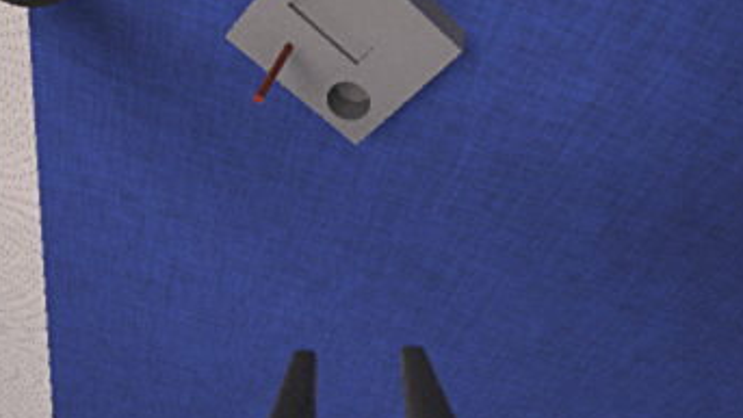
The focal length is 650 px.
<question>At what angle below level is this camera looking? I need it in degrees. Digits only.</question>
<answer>49</answer>
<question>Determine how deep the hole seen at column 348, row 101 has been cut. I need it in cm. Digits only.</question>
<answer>2.2</answer>
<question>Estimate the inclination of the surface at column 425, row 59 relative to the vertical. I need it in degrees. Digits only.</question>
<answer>90</answer>
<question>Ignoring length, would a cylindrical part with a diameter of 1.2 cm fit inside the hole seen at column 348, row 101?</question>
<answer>Yes</answer>
